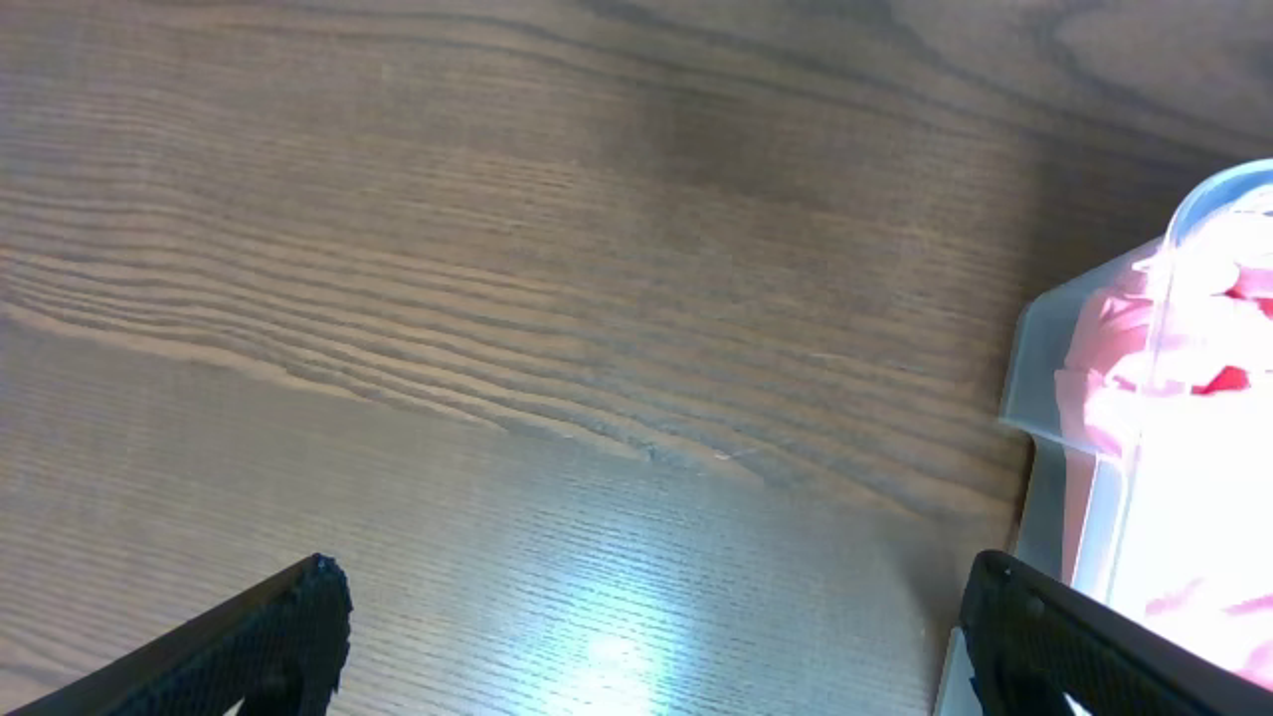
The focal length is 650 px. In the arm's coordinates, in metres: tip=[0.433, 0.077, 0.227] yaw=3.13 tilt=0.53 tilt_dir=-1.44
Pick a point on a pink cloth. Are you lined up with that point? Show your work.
Pink cloth: pixel (1190, 589)
Spot straight below the gripper: (673, 456)
Gap right in the image: about 0.186 m
Gap up in the image: about -0.037 m
Image right, in the arm's axes = (cos(yaw), sin(yaw)) = (cos(3.13), sin(3.13)) = (-1.000, 0.012)
Image up, in the arm's axes = (-sin(yaw), cos(yaw)) = (-0.012, -1.000)
Move = gap right * image right + gap up * image up = 0.186 * (-1.000, 0.012) + (-0.037) * (-0.012, -1.000) = (-0.186, 0.039) m
New position = tip + move = (0.433, 0.077) + (-0.186, 0.039) = (0.247, 0.116) m
Distance to move = sqrt((-0.186)^2 + 0.039^2) = 0.190 m
Lined up (within 0.02 m)? 0.190 >= 0.02, so no
